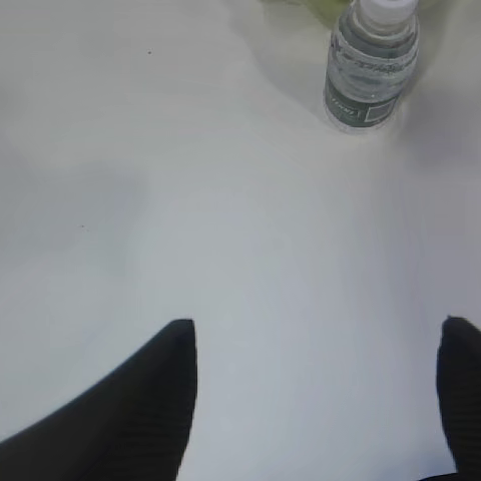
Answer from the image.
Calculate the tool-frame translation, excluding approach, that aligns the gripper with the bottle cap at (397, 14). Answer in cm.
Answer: 4.4cm to the right and 8.3cm up
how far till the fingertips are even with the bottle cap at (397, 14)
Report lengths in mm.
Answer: 186mm
